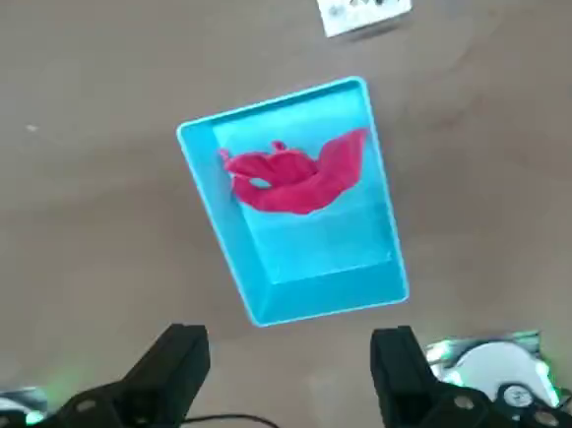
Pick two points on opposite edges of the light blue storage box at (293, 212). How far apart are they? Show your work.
Real size: about 32.9 cm
Edge pixels: (270, 101), (316, 316)
Apparent size = sqrt((316 - 270)^2 + (316 - 101)^2) = 220 px
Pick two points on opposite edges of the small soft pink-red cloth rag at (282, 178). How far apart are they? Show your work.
Real size: about 20.1 cm
Edge pixels: (233, 186), (361, 167)
Apparent size = sqrt((361 - 233)^2 + (186 - 167)^2) = 129 px
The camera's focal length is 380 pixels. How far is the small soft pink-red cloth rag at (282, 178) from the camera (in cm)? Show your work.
Depth = focal length * real size / apparent size = 380 * 20.1 / 129 = 59.2 cm
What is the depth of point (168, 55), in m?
0.537
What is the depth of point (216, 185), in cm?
54.8
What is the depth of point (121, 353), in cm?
76.5
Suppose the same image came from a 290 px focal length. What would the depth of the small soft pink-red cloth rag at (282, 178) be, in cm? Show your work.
Depth = focal length * real size / apparent size = 290 * 20.1 / 129 = 45.2 cm
